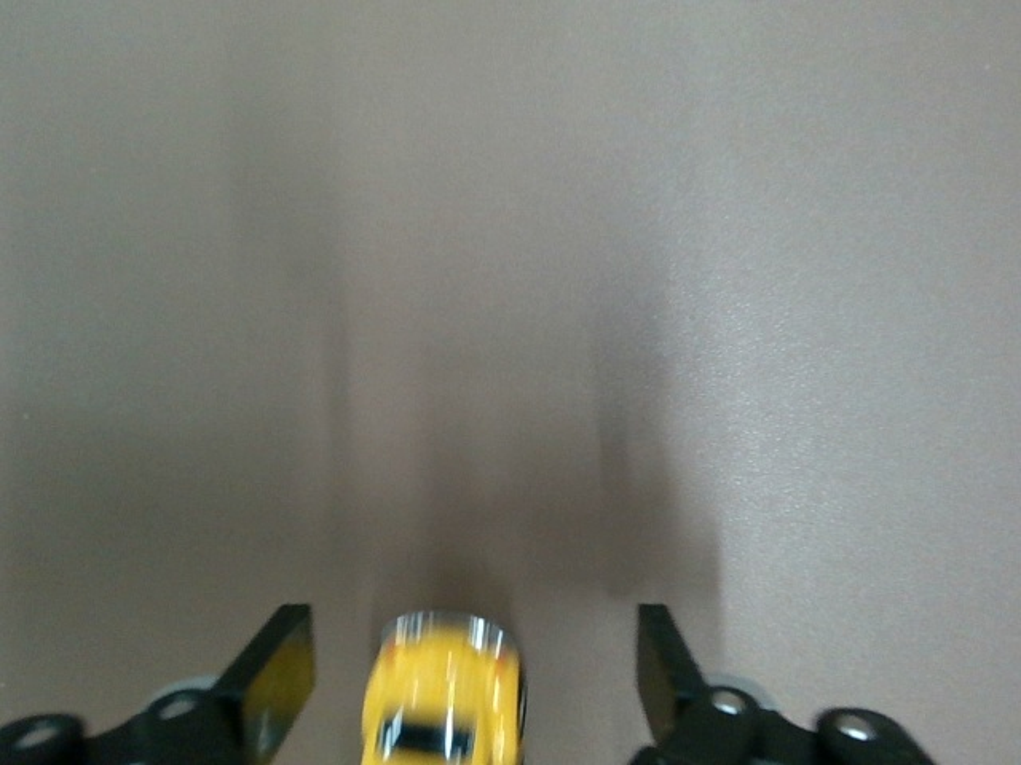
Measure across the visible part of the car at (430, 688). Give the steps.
True size ≈ 4.3 cm
Endpoints: (366, 688), (519, 688)
Size in pixels = 519 - 366 = 153 px
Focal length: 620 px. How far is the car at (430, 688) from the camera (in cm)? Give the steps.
Depth = focal length × true size / size in pixels = 620 × 4.3 / 153 = 17.4 cm
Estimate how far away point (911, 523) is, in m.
0.173
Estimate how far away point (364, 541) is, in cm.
19.8
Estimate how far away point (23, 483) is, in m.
0.218
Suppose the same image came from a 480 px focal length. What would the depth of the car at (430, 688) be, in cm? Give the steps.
Depth = focal length × true size / size in pixels = 480 × 4.3 / 153 = 13.5 cm
